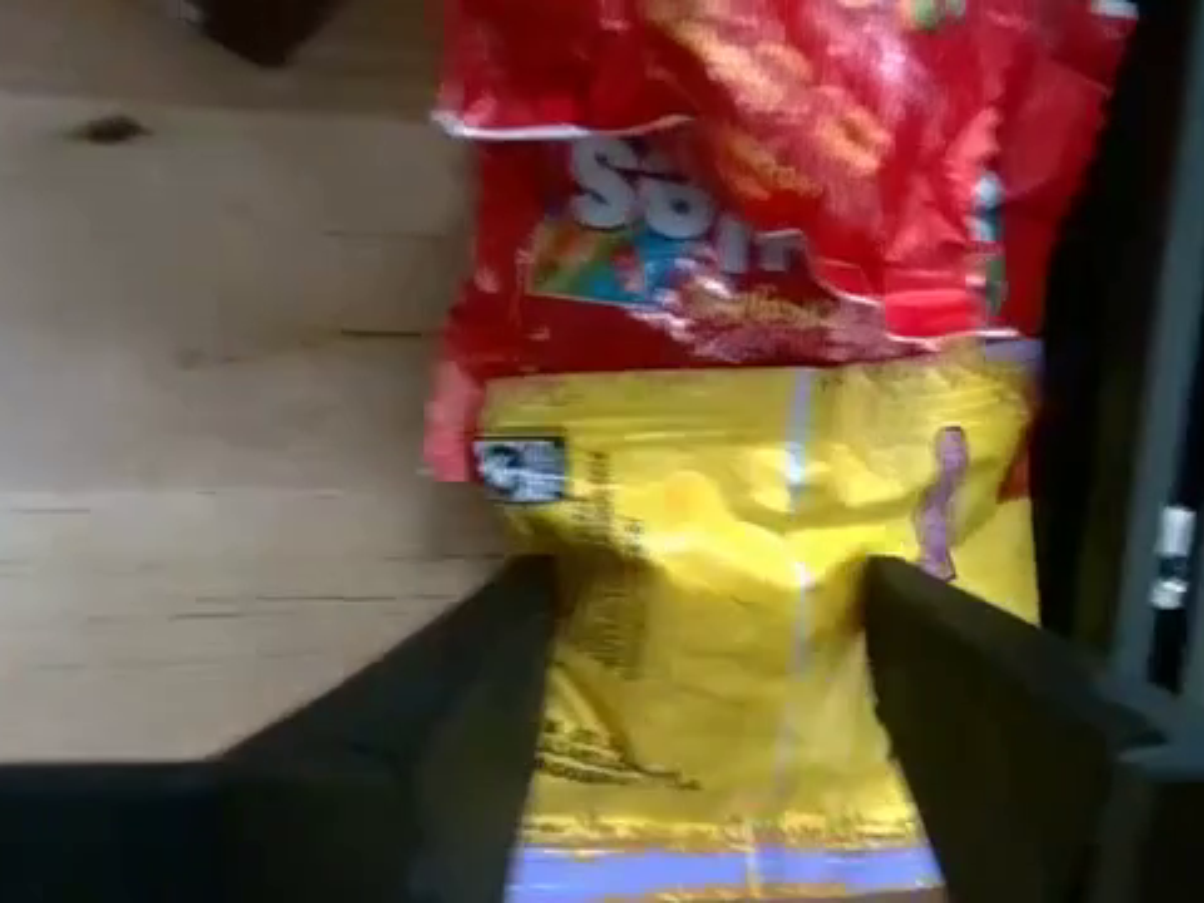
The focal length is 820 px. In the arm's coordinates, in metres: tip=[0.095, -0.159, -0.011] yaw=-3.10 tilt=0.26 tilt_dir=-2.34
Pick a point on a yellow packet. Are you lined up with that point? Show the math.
Yellow packet: at (763, 578)
Where the gripper would land: (718, 588)
Gap right in the image ≈ 0.001 m
Gap up in the image ≈ 0.006 m
Image right, in the arm's axes = (cos(yaw), sin(yaw)) = (cos(-3.10), sin(-3.10)) = (-0.999, -0.042)
Image up, in the arm's axes = (-sin(yaw), cos(yaw)) = (0.042, -0.999)
Move = gap right × image right + gap up × image up = 0.001 × (-0.999, -0.042) + 0.006 × (0.042, -0.999) = (-0.001, -0.006) m
New position = tip + move = (0.095, -0.159) + (-0.001, -0.006) = (0.094, -0.165) m
Length of the move = √((-0.001)² + (-0.006)²) = 0.006 m
Lined up (within 0.02 m)? 0.006 < 0.02, so yes
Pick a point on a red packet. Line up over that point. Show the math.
Red packet: at (763, 164)
Where the gripper would land: (718, 588)
Gap right in the image ≈ -0.003 m
Gap up in the image ≈ 0.051 m
Image right, in the arm's axes = (cos(yaw), sin(yaw)) = (cos(-3.10), sin(-3.10)) = (-0.999, -0.042)
Image up, in the arm's axes = (-sin(yaw), cos(yaw)) = (0.042, -0.999)
Move = gap right × image right + gap up × image up = -0.003 × (-0.999, -0.042) + 0.051 × (0.042, -0.999) = (0.005, -0.051) m
New position = tip + move = (0.095, -0.159) + (0.005, -0.051) = (0.100, -0.210) m
Length of the move = √(0.005² + (-0.051)²) = 0.051 m
Lined up before moving (within 0.02 m)? 0.051 ≥ 0.02, so no
